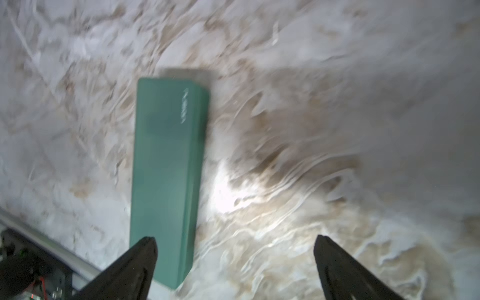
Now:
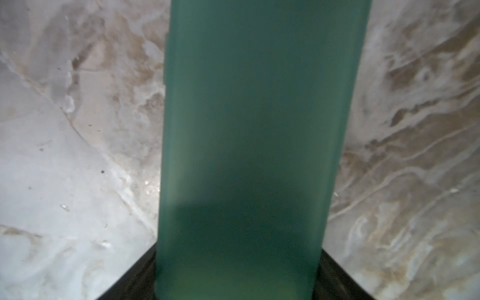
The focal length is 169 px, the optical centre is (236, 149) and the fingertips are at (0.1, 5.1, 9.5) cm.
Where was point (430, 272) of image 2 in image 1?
[264, 291]
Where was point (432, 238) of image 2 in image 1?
[263, 270]
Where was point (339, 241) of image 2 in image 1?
[216, 261]
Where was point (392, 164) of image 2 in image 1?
[237, 225]
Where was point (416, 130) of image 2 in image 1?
[246, 209]
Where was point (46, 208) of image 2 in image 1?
[106, 220]
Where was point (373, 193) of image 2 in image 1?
[229, 239]
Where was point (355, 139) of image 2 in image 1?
[218, 210]
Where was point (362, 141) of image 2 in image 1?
[221, 211]
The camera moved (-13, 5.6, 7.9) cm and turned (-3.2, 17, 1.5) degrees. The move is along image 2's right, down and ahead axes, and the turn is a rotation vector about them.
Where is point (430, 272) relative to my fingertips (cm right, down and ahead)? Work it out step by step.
Same point in image 1: (264, 291)
Lens distortion: small
Corrected for the turn = (264, 291) rotated by (3.2, -17, -1.5) degrees = (217, 275)
Disparity in x = 217 - 430 = -213 px
Pixels from centre = 217 - 236 = -19 px
Depth = (focal length × move right - pixels from centre × move ahead) / disparity = (169 × (-13) - (-19) × 7.9) / (-213) = (-2197 - (-150.1)) / (-213) = -2046.9 / (-213) = 9.6 cm
Right of the camera ≈ 11.1 cm
Down from the camera ≈ 6.6 cm
Offset = (right, down, depth) - fingertips = (11.1, 6.6, 9.6) - (0.1, 5.1, 9.5) = (11.0, 1.5, 0.1) cm
If I closed now, would that point be between the fingertips? no
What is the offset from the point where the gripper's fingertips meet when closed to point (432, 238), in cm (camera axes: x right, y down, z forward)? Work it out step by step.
Same point in image 1: (263, 270)
Lens distortion: small
Corrected for the turn = (263, 270) rotated by (3.2, -17, -1.5) degrees = (215, 256)
Disparity in x = 215 - 432 = -217 px
Pixels from centre = 215 - 236 = -21 px
Depth = (focal length × move right - pixels from centre × move ahead) / disparity = (169 × (-13) - (-21) × 7.9) / (-217) = (-2197 - (-165.9)) / (-217) = -2031.1 / (-217) = 9.4 cm
Right of the camera ≈ 11.0 cm
Down from the camera ≈ 4.6 cm
Offset = (right, down, depth) - fingertips = (11.0, 4.6, 9.4) - (0.1, 5.1, 9.5) = (10.9, -0.5, -0.1) cm
If I closed now, would that point be between the fingertips? no
